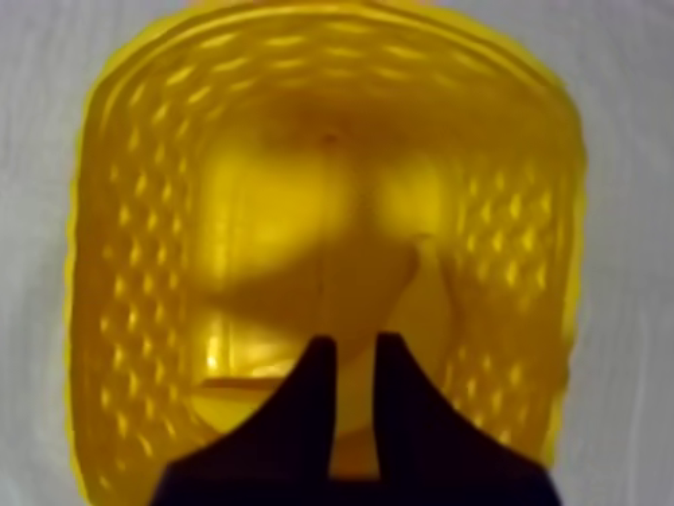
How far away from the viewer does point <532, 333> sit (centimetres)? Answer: 19.8 cm
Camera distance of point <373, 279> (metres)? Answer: 0.261 m
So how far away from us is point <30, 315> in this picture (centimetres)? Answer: 25.7 cm
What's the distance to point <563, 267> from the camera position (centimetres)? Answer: 17.9 cm
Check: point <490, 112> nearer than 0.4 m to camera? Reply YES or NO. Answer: YES
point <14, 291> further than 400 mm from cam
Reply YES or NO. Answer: NO
